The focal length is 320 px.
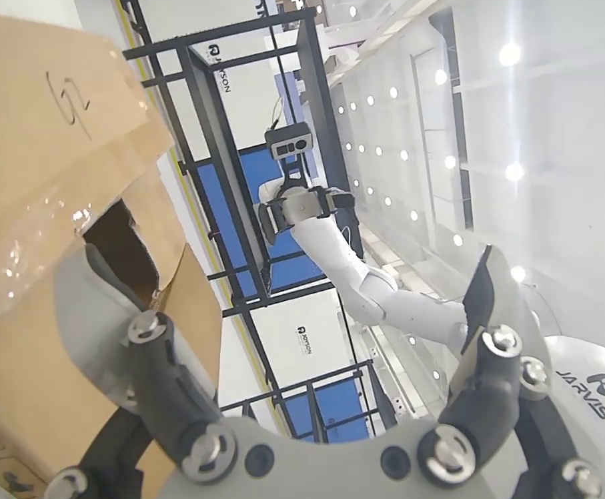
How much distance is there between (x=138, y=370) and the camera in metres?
0.074

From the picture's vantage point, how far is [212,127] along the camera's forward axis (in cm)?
89.5

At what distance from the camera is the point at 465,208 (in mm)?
5002

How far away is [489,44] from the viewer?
3878 millimetres

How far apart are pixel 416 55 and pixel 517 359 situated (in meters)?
5.920

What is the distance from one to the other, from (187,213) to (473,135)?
411.0 cm

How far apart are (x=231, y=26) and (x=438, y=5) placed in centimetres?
494.7

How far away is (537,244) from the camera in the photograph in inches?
163.70

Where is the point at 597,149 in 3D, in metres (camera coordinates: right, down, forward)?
(3.380, -1.147, 3.226)

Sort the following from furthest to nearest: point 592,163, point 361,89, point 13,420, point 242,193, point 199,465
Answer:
point 361,89
point 592,163
point 242,193
point 13,420
point 199,465

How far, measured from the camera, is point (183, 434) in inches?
2.61

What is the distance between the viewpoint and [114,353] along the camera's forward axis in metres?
0.083

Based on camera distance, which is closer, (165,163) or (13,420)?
(13,420)

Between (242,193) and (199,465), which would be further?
(242,193)

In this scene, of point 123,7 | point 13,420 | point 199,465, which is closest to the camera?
point 199,465

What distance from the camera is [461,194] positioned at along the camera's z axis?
497.5 cm

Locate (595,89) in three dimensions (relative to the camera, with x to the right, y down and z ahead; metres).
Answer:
(3.252, -1.771, 3.061)

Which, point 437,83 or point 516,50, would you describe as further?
point 437,83

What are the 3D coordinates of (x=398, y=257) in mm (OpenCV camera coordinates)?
(1929, 157, 6315)

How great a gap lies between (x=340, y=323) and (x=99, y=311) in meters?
3.667

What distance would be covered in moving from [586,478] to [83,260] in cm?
12.8

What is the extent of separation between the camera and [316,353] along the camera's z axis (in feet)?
12.187

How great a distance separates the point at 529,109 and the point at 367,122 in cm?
310.7
